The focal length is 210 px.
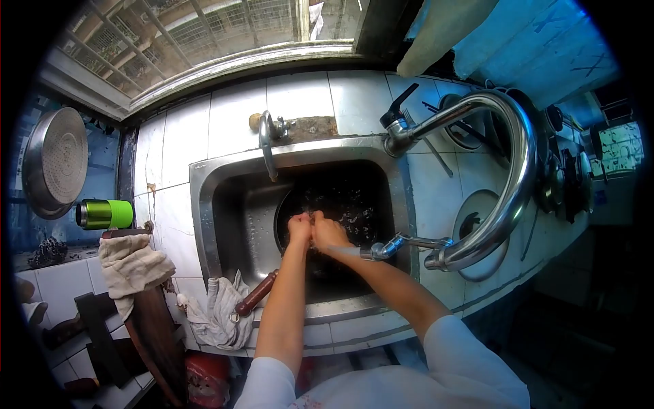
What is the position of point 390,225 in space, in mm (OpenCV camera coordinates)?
(139, 36, 478)

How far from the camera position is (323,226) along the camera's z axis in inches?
18.53

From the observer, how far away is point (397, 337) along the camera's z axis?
0.454m

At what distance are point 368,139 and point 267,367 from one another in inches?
18.33

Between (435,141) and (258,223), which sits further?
(258,223)

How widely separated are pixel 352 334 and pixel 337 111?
20.77 inches

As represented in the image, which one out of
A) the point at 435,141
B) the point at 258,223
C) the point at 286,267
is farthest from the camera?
the point at 258,223

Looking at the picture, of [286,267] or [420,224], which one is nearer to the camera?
[286,267]

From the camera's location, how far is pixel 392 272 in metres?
0.370

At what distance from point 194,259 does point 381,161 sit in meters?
0.496

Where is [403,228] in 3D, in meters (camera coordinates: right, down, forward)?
(0.165, 0.040, 0.452)

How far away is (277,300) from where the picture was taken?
0.336 metres

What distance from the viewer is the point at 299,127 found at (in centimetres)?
42.8

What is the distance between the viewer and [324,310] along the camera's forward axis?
1.456 feet

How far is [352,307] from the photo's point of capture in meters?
0.444

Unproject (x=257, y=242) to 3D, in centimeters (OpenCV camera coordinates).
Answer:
(-23.2, 10.1, 63.7)

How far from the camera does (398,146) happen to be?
0.405 meters

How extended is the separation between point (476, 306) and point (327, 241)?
0.500 metres

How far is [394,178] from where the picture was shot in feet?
1.496

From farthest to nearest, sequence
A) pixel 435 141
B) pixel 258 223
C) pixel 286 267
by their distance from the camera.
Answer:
pixel 258 223
pixel 435 141
pixel 286 267

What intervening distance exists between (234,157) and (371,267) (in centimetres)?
37.1

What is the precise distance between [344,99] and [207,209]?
16.10 inches
